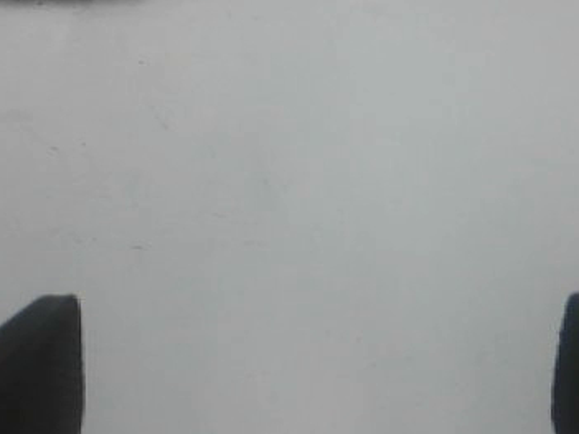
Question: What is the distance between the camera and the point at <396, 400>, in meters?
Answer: The point at <396, 400> sits about 0.366 m away.

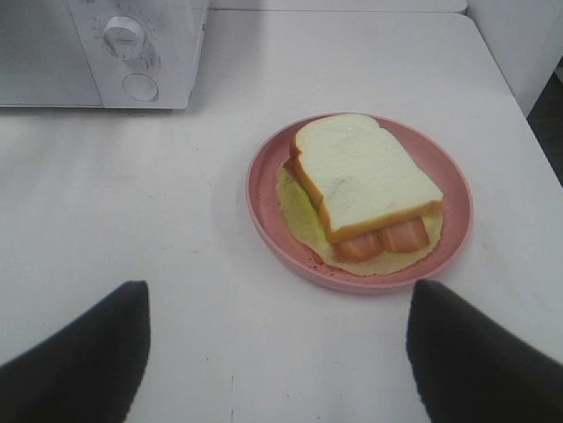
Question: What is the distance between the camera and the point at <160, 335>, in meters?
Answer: The point at <160, 335> sits about 0.373 m away.

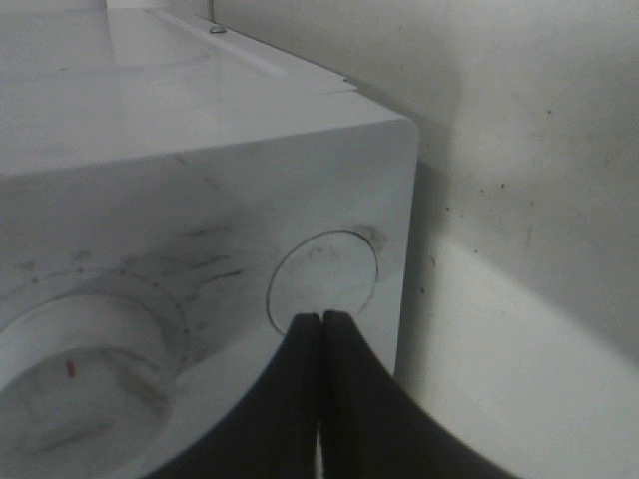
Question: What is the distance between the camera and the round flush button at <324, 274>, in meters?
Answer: The round flush button at <324, 274> sits about 0.144 m away.

